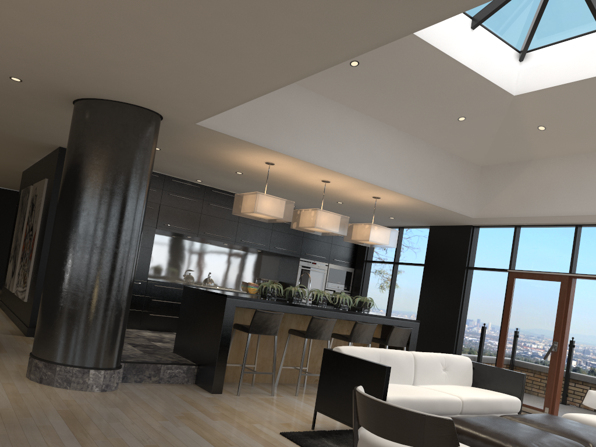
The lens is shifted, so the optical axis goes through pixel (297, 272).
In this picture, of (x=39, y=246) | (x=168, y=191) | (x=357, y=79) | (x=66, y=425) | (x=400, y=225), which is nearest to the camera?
(x=66, y=425)

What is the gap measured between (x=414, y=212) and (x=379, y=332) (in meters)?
2.01

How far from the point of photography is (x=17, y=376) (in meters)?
4.94

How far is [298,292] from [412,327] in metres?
1.89

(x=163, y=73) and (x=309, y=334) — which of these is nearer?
(x=163, y=73)

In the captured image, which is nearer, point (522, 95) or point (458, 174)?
point (522, 95)

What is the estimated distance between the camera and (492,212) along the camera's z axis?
764cm

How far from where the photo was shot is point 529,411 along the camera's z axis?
7.28 m

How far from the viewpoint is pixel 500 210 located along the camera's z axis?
754 cm

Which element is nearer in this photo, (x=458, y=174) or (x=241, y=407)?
(x=241, y=407)

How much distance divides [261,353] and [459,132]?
13.0 ft

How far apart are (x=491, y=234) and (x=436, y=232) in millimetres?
1047

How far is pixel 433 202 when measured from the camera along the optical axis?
289 inches

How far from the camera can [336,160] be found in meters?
6.27

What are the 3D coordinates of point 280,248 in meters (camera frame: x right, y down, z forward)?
(-0.33, -0.44, 9.55)

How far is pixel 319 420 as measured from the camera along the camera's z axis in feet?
16.6

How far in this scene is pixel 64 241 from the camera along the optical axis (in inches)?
191

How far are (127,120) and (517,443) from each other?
4265 millimetres

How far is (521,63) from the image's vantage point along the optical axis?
6068 mm

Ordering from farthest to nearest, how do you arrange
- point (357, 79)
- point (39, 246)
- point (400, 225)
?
point (400, 225) > point (39, 246) > point (357, 79)

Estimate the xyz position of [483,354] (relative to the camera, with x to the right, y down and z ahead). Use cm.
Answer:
(293, 129, 811)

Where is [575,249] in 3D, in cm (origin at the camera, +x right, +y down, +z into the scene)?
(386, -32, 715)

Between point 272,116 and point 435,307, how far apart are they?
15.6ft
